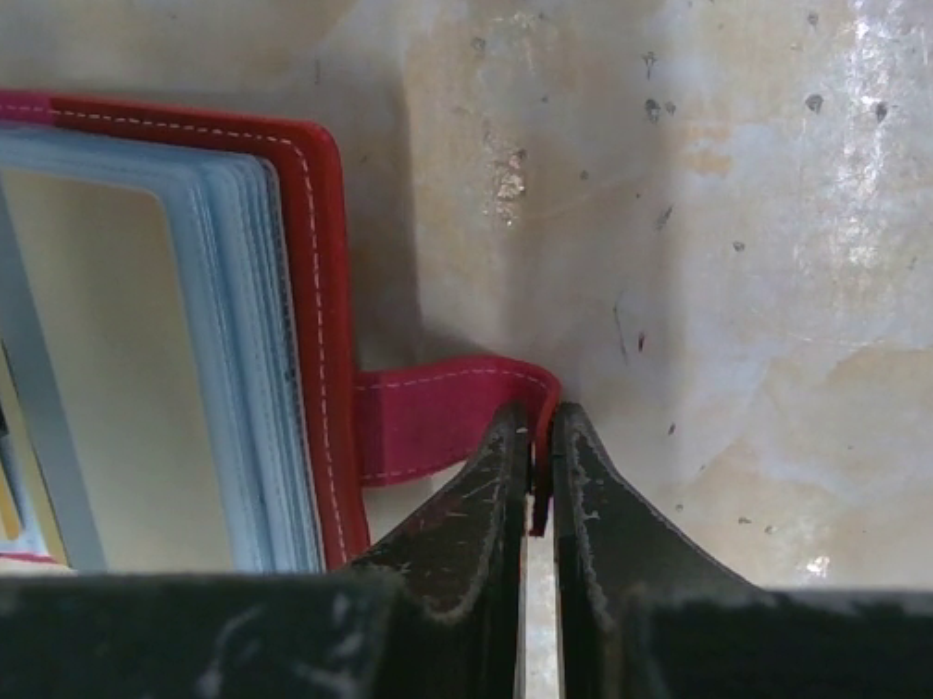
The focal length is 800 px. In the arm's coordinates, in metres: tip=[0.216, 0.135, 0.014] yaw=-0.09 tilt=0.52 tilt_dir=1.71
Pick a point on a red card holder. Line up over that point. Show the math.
Red card holder: pixel (395, 422)
Going straight down, the gripper lands at: (547, 412)
Error right in the picture ≈ -0.027 m
Error up in the picture ≈ 0.000 m
Picture right, in the arm's axes = (cos(yaw), sin(yaw)) = (cos(-0.09), sin(-0.09)) = (0.996, -0.090)
Picture up, in the arm's axes = (-sin(yaw), cos(yaw)) = (0.090, 0.996)
Move = error right · picture right + error up · picture up = -0.027 · (0.996, -0.090) + 0.000 · (0.090, 0.996) = (-0.027, 0.002) m
Goal = tip + move = (0.216, 0.135) + (-0.027, 0.002) = (0.189, 0.137) m
Distance to move = √((-0.027)² + 0.002²) = 0.027 m
Lined up before the move (within 0.02 m)? 0.027 ≥ 0.02, so no
